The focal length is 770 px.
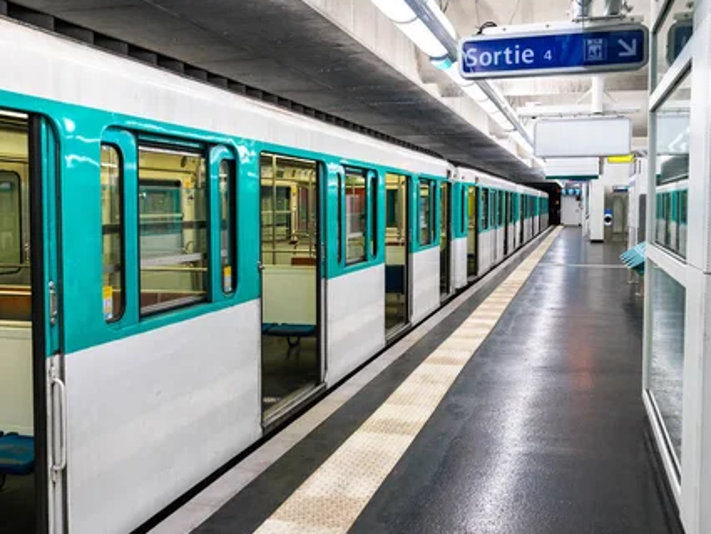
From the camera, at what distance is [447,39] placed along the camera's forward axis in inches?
224

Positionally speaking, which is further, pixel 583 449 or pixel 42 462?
pixel 583 449

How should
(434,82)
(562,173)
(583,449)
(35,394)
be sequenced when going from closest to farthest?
(35,394), (583,449), (434,82), (562,173)

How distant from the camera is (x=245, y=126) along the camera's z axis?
4.53m

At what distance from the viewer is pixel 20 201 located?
6466mm

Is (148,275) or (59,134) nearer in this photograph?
(59,134)

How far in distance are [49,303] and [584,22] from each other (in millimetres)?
4381

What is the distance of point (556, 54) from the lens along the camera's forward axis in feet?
18.7

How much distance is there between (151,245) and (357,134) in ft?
11.9

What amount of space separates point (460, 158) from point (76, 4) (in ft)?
52.2

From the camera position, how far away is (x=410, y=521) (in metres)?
3.69

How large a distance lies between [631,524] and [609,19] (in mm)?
3631

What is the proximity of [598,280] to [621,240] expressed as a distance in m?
19.5

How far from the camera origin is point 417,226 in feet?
30.9

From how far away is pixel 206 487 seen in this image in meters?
4.12

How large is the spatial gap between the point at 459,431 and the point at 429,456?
58 cm

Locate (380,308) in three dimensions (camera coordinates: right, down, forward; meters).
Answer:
(0.25, 0.43, 7.92)

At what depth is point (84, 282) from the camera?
10.0 ft

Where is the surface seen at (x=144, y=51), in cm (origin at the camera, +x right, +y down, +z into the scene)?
(-171, -176, 618)

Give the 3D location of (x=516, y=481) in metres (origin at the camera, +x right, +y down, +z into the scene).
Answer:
(0.87, 1.17, 4.26)

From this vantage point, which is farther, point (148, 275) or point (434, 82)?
point (434, 82)

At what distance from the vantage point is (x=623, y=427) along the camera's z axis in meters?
5.28

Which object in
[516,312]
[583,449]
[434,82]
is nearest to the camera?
[583,449]
